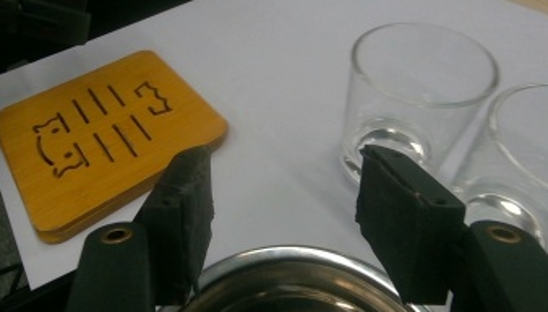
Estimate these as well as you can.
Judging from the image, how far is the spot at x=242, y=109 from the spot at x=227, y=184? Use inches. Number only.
2.9

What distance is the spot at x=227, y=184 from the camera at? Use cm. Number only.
23.9

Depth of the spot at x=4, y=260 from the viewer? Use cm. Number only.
89.3

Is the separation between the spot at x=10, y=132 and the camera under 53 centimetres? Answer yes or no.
yes

